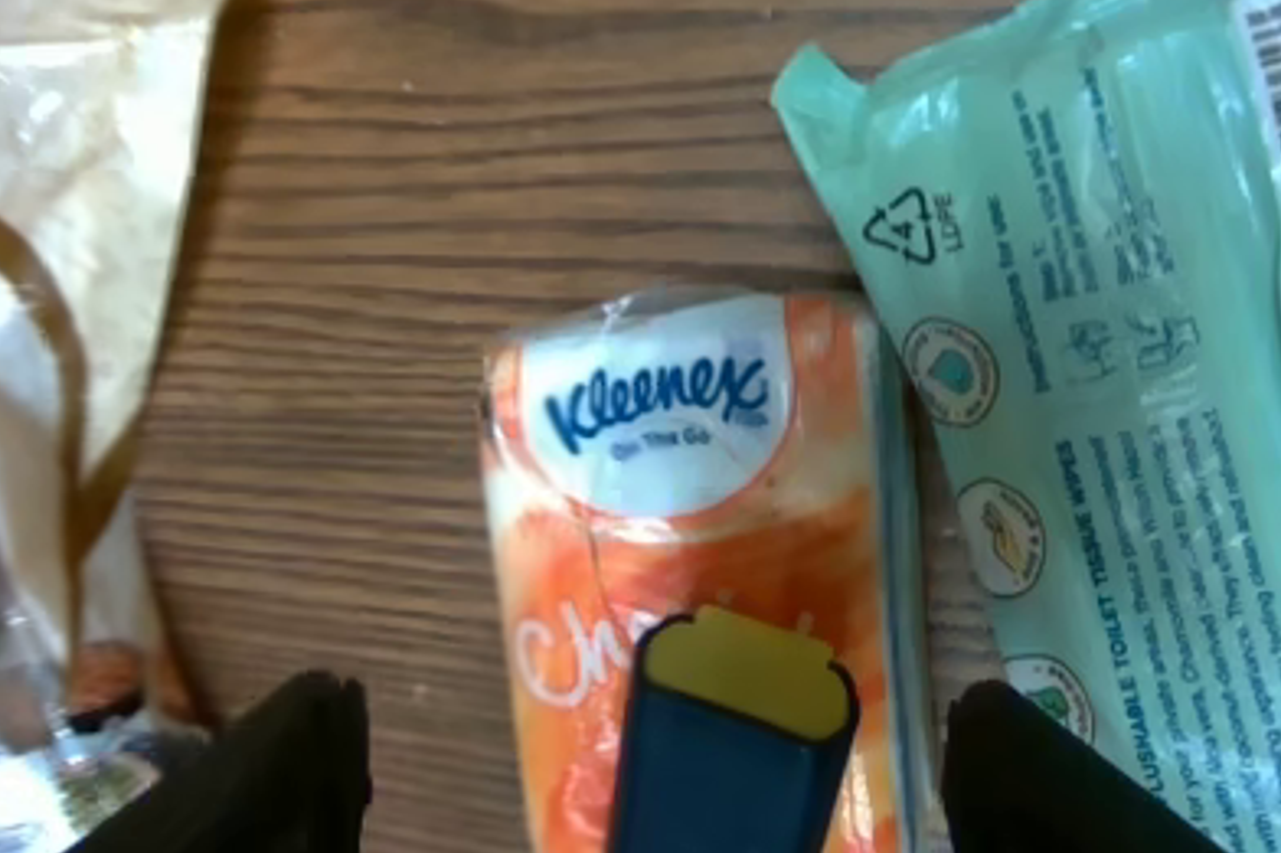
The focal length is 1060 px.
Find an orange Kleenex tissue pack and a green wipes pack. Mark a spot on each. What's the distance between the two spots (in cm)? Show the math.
Orange Kleenex tissue pack: at (697, 459), depth ≈ 12.7 cm
Green wipes pack: at (1178, 194), depth ≈ 11.5 cm
Difference across the image ≈ 6.0 cm
Depth difference = 12.7 - 11.5 = 1.2 cm
Total distance = √(difference across the image² + depth difference²) = √(6.0² + 1.2²) = 6.1 cm
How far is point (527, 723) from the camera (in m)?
0.139
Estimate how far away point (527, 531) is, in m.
0.136
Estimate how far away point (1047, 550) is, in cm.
11.6
